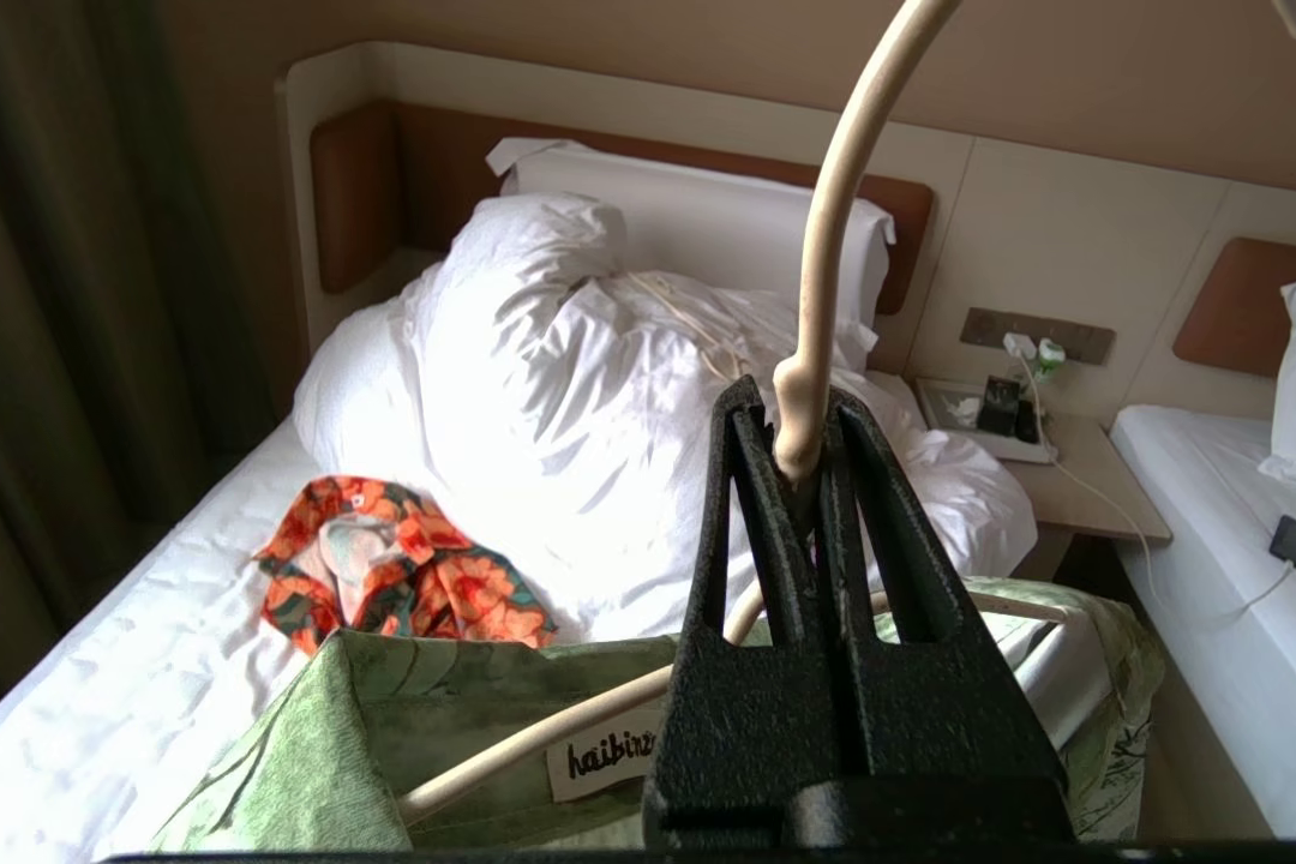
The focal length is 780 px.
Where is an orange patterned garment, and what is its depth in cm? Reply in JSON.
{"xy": [373, 568], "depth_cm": 90.8}
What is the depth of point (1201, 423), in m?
1.794
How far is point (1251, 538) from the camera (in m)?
1.441
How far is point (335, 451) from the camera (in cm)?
115.3
